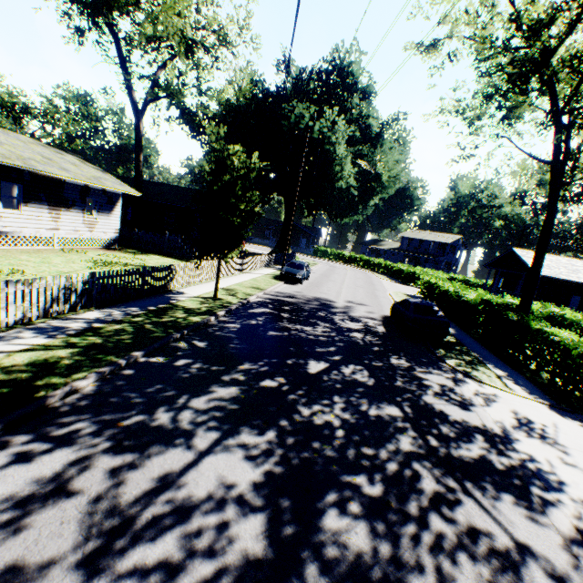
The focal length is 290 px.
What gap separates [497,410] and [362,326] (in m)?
6.83

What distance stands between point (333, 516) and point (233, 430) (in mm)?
2247

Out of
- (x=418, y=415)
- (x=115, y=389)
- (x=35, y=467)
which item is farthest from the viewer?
(x=418, y=415)

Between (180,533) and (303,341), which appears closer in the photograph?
(180,533)

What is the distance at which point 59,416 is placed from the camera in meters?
5.04

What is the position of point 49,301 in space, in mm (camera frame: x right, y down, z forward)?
(-7072, 280, 8523)

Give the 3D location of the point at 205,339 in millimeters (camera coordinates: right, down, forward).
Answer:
(-2778, 1543, 9406)

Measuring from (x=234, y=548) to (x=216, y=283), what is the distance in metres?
11.4

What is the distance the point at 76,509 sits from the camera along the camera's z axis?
142 inches

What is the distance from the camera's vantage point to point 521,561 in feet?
13.2

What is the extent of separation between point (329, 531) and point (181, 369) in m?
4.87

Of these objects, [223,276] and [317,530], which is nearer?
[317,530]

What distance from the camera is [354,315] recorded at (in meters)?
16.5

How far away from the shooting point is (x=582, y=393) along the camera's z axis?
970cm

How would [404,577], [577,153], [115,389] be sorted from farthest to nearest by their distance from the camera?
1. [577,153]
2. [115,389]
3. [404,577]

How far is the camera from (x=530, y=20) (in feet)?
46.9

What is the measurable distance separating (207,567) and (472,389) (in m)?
9.21

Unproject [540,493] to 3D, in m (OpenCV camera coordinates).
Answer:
(4.60, 3.73, 5.38)

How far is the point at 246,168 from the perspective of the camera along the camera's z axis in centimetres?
1248

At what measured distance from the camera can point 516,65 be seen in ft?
48.1

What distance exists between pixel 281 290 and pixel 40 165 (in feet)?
51.0

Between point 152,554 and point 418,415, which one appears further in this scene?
point 418,415

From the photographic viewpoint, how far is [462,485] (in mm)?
5211
